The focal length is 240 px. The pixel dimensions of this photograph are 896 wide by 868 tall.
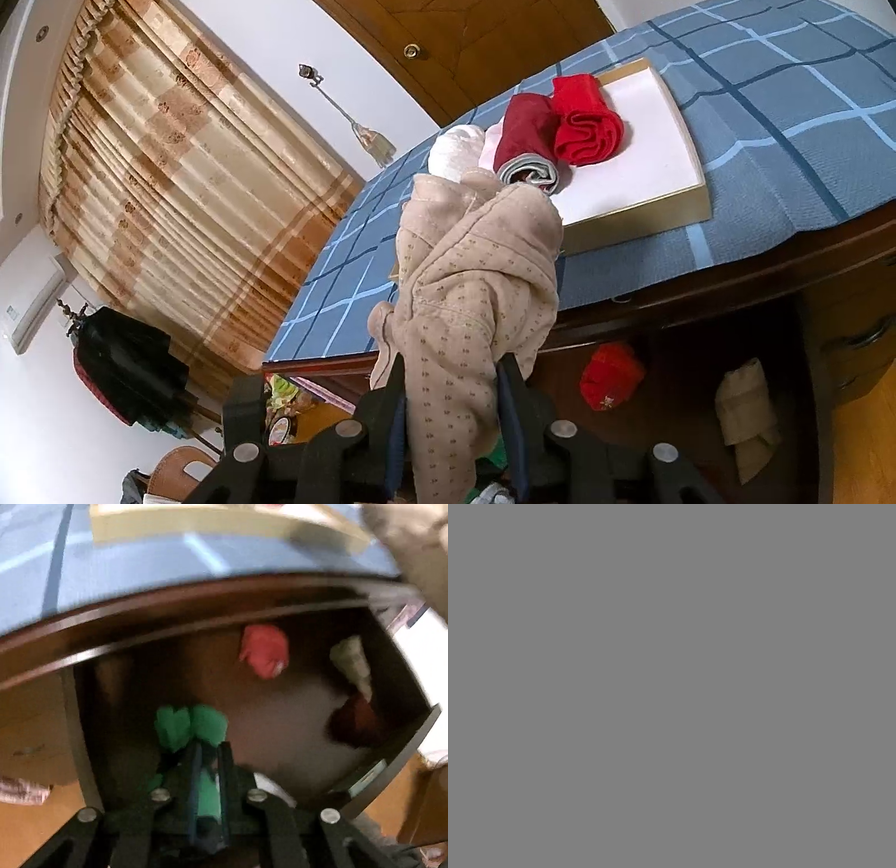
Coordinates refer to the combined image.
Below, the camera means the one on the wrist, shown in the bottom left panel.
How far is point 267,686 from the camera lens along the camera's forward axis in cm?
29.6

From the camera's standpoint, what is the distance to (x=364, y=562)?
21.8 cm

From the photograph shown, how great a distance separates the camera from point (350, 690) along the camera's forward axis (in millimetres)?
324

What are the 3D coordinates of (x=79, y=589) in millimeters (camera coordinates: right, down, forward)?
(-85, -58, 113)

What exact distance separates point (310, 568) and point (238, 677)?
0.16 meters

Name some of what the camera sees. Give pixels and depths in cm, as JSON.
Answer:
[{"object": "open dark wooden drawer", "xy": [405, 734], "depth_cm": 25.5}]

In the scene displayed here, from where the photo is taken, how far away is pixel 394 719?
1.038 ft

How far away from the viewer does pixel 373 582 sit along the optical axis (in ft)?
0.65

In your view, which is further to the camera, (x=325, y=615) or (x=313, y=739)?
(x=325, y=615)

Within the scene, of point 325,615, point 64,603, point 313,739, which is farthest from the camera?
point 325,615

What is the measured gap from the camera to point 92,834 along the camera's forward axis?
0.05 m

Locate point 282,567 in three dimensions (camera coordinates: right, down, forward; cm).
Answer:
(4.4, -8.8, 15.8)

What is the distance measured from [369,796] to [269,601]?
18.4 cm

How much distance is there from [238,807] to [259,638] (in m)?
0.26

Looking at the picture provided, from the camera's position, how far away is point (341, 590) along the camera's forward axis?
18.8 centimetres

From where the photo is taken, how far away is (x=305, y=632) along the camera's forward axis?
13.97 inches

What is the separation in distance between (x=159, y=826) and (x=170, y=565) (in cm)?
14.2

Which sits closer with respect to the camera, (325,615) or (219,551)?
(219,551)
